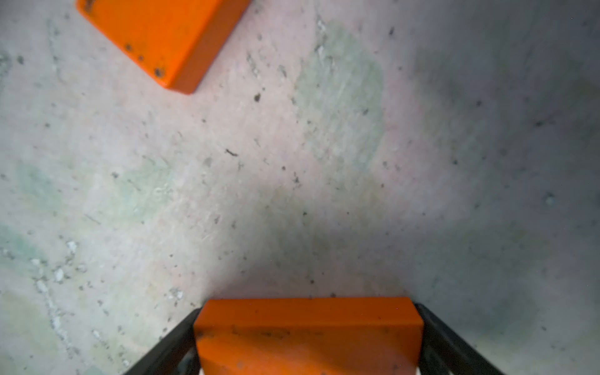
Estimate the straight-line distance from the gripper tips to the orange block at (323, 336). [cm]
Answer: 2.0 cm
